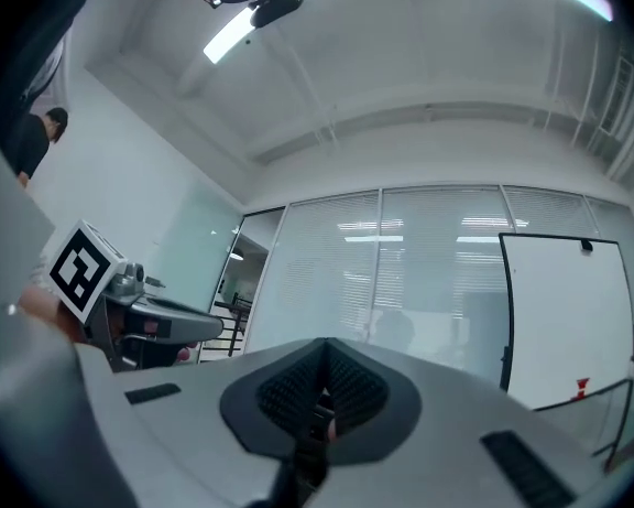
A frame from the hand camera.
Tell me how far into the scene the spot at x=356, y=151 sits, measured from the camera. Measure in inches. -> about 71.8 inches
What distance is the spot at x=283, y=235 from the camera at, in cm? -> about 177.9 centimeters
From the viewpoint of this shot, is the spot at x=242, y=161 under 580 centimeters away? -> yes
